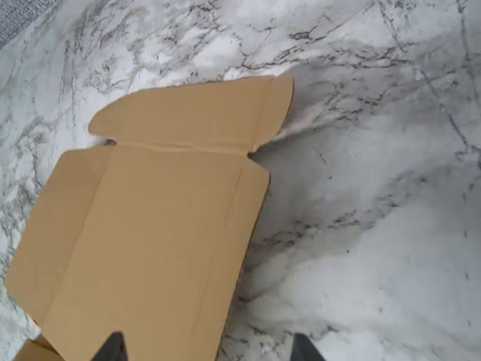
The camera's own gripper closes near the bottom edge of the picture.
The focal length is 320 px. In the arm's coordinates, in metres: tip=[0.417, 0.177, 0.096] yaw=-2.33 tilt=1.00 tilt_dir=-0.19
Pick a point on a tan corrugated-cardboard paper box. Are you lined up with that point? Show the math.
Tan corrugated-cardboard paper box: at (131, 253)
Where the gripper would land if it went straight down: (325, 331)
Gap right in the image ≈ -0.099 m
Gap up in the image ≈ 0.037 m
Image right, in the arm's axes = (cos(yaw), sin(yaw)) = (cos(-2.33), sin(-2.33)) = (-0.688, -0.725)
Image up, in the arm's axes = (-sin(yaw), cos(yaw)) = (0.725, -0.688)
Move = gap right × image right + gap up × image up = -0.099 × (-0.688, -0.725) + 0.037 × (0.725, -0.688) = (0.095, 0.046) m
Target = tip + move = (0.417, 0.177) + (0.095, 0.046) = (0.512, 0.223) m
Length of the move = √(0.095² + 0.046²) = 0.106 m
Lined up (within 0.02 m)? 0.106 ≥ 0.02, so no
